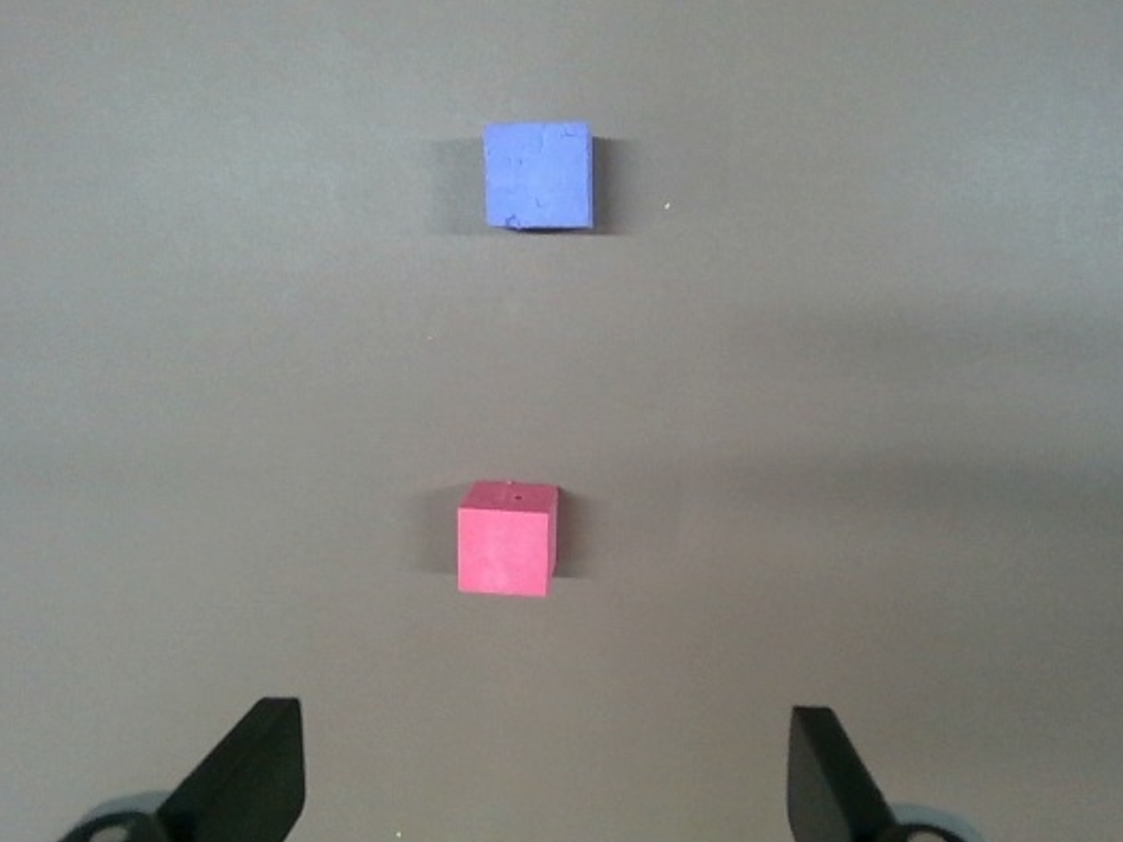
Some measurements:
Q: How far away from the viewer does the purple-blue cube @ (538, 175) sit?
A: 48.6 cm
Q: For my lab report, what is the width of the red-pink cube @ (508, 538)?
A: 6.6 cm
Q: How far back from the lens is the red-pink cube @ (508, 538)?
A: 54.1 cm
